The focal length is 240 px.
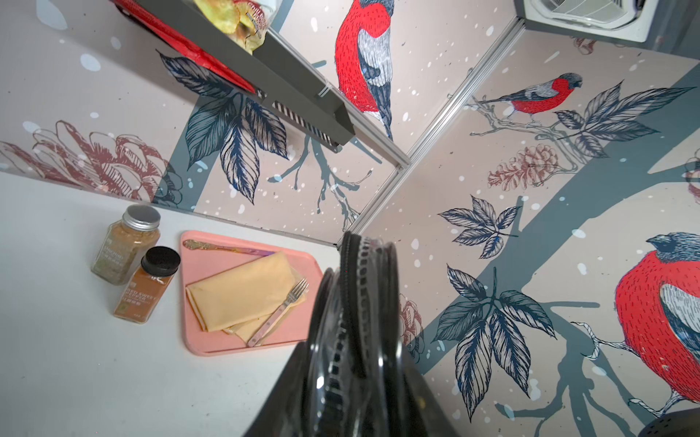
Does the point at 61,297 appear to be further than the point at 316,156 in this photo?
No

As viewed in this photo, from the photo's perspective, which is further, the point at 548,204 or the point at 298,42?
the point at 548,204

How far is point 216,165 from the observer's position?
0.604 meters

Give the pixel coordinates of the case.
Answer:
(356,303)

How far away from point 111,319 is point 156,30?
36.4cm

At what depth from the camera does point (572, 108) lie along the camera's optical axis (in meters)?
0.640

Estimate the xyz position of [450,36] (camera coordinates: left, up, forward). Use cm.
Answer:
(-29.8, 48.4, 71.5)

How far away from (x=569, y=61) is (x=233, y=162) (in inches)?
36.70

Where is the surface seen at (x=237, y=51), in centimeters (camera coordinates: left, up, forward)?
(15.7, 21.5, 34.8)

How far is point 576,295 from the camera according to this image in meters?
0.562

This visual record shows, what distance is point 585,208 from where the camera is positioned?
581 millimetres

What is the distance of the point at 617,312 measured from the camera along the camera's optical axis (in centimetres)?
51.7

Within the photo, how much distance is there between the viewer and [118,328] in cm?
33.9

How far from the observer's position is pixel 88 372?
0.290 meters

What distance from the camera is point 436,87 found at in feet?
2.621

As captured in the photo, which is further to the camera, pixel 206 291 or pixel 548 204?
pixel 548 204

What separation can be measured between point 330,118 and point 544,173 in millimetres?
581

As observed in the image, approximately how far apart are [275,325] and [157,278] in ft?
0.791
